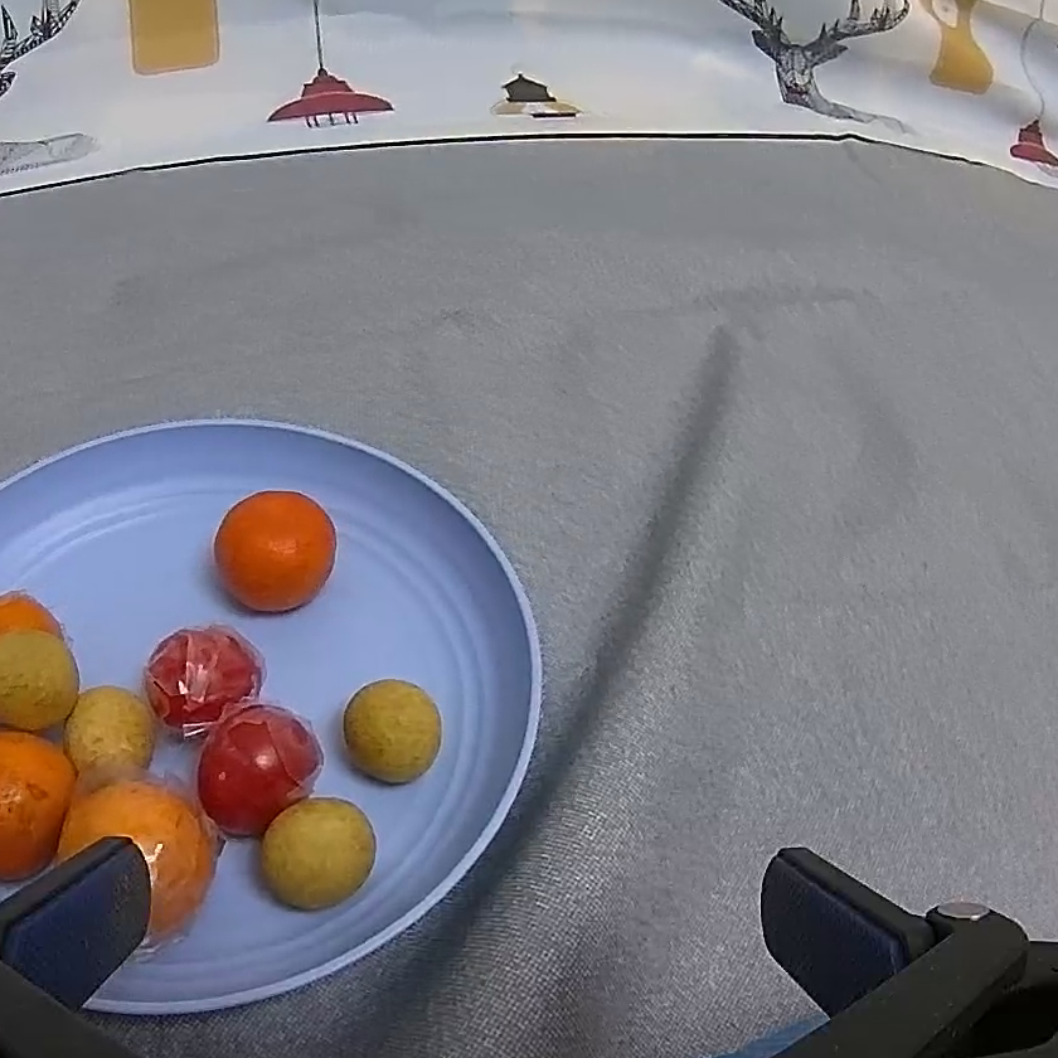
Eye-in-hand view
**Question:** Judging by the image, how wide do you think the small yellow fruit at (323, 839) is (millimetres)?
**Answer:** 29

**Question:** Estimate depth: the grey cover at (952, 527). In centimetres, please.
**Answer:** 33.2

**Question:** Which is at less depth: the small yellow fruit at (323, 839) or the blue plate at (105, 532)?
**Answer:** small yellow fruit

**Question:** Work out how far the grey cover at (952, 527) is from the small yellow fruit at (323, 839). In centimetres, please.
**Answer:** 26.7

